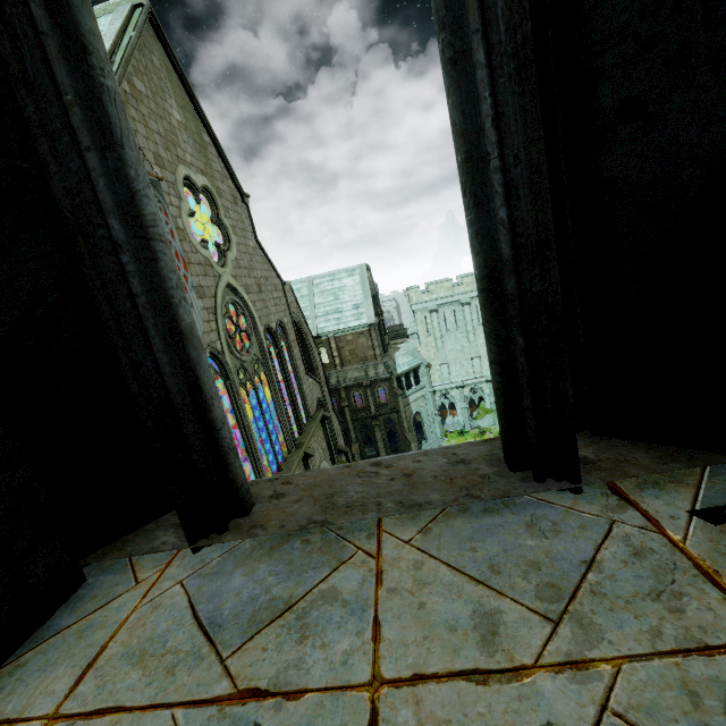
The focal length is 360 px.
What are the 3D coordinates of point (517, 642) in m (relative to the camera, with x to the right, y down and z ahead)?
(0.52, 0.93, 1.21)

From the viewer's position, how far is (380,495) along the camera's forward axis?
6.95 ft

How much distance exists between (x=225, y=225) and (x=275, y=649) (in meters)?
18.7

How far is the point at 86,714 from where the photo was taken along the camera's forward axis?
131cm

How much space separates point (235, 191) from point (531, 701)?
22.3 metres

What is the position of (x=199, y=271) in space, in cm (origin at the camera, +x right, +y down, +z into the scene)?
(-632, -352, 1399)

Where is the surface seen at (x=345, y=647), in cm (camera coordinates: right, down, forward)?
(-6, 104, 133)

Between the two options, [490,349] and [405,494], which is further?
[405,494]

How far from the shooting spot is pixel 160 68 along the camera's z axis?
14.3 metres

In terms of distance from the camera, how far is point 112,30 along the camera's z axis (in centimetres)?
1233

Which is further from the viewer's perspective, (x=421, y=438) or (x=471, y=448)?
(x=421, y=438)

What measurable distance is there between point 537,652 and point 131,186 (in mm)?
2585

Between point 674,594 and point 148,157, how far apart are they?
15792 millimetres

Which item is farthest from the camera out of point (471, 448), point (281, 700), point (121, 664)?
point (471, 448)

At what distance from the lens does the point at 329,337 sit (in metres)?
36.8

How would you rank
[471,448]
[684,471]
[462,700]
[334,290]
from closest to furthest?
[462,700]
[684,471]
[471,448]
[334,290]

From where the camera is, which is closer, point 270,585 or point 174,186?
point 270,585

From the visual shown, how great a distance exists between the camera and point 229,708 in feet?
3.99

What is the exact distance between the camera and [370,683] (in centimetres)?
119

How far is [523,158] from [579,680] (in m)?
1.86

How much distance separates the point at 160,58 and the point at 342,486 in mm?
19426

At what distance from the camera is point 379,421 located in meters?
37.0

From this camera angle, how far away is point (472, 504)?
76.4 inches
